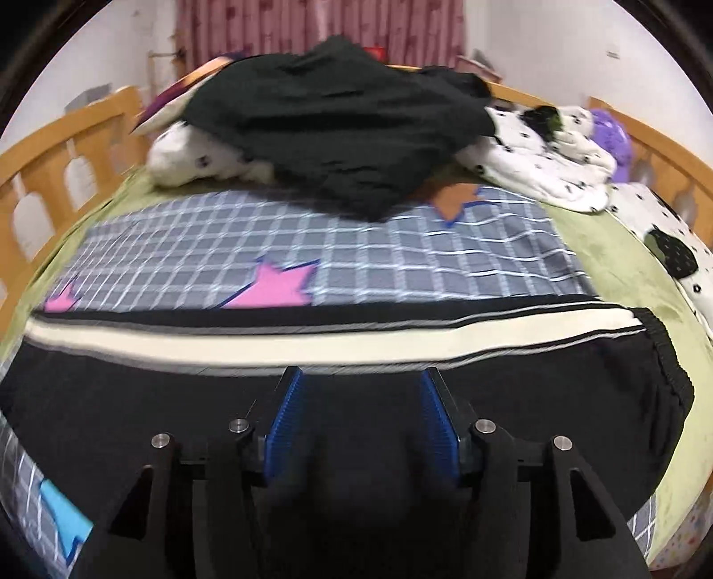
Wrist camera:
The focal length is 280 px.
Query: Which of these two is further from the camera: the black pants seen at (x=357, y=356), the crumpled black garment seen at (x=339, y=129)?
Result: the crumpled black garment
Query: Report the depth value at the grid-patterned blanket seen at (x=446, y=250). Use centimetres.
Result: 34.1 centimetres
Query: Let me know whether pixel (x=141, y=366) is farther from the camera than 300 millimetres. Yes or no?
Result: no
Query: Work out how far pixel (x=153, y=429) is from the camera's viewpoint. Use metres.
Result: 0.163 metres
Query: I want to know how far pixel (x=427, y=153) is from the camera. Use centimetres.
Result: 35.3 centimetres
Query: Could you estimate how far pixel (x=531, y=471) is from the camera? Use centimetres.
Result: 5.9 centimetres
